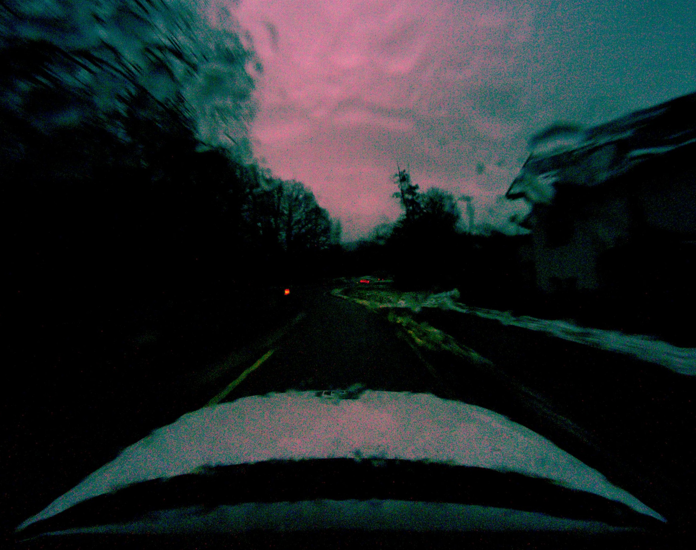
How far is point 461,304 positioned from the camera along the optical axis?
1608cm

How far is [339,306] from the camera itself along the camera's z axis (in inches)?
693

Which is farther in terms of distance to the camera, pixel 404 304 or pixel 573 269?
pixel 404 304

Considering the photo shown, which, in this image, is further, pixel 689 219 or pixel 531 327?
pixel 689 219

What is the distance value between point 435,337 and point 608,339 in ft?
11.6

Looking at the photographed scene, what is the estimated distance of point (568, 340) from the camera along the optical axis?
22.3ft

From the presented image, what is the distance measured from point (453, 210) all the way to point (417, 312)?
26647mm

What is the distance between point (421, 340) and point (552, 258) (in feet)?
42.3

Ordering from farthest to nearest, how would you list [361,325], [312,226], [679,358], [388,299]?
1. [312,226]
2. [388,299]
3. [361,325]
4. [679,358]

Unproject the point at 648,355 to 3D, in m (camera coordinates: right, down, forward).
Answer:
(5.31, 1.40, 5.46)

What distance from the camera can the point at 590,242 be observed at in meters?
13.8

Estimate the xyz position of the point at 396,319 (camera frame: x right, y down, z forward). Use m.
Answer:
(1.96, 1.77, 12.04)

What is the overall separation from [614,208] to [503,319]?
8.02 metres

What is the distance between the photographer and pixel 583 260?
46.9ft

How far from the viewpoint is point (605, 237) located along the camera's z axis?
13.1 meters

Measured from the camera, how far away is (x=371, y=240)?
4853 cm

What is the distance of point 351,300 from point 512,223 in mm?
12576

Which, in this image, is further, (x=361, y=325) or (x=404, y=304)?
(x=404, y=304)

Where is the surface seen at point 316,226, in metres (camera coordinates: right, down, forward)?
(-7.69, -11.77, 73.04)

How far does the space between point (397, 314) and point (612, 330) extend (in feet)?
23.9

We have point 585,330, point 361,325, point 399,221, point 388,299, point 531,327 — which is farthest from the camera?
point 399,221

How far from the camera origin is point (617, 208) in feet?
43.2

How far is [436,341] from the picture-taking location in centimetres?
710
